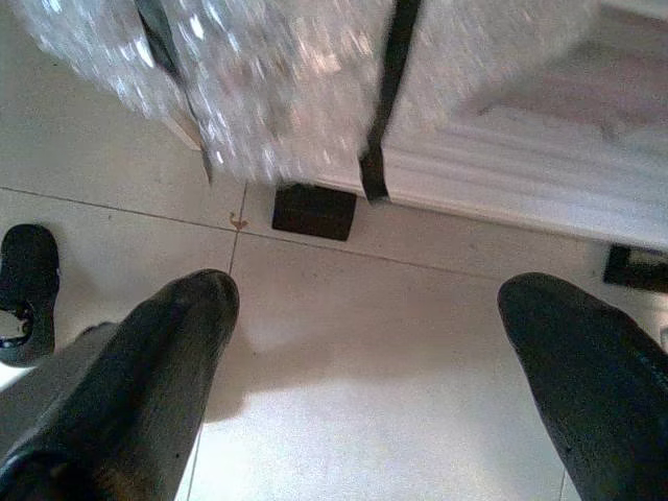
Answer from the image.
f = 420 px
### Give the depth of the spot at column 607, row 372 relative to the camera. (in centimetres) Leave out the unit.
6.9

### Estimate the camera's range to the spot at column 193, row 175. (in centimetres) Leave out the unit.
63.5

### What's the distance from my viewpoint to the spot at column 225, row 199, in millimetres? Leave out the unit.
642

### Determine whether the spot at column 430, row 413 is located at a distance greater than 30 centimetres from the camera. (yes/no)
Yes.

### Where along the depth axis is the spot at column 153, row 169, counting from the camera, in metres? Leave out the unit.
0.630

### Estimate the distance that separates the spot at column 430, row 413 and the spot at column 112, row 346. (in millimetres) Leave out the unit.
708

